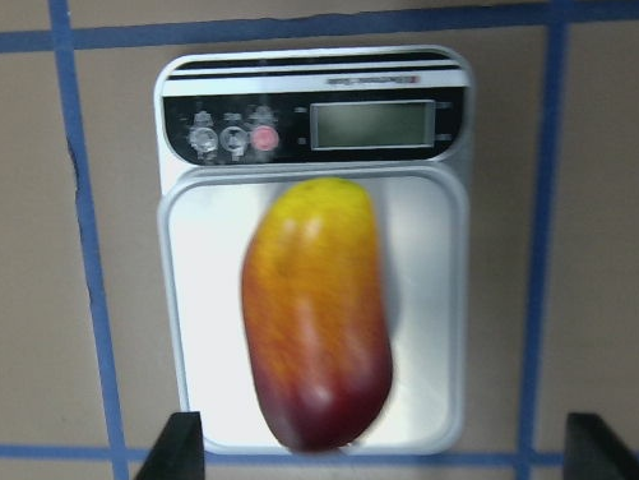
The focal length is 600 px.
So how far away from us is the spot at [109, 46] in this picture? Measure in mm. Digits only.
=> 294
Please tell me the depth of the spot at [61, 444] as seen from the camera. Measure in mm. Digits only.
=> 371
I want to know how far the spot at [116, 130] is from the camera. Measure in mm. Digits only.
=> 306
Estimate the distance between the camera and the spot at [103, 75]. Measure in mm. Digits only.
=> 298
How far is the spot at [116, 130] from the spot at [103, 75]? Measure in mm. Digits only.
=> 27
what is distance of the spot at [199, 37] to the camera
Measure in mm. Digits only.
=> 290
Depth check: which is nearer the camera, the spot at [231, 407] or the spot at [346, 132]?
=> spot at [346, 132]
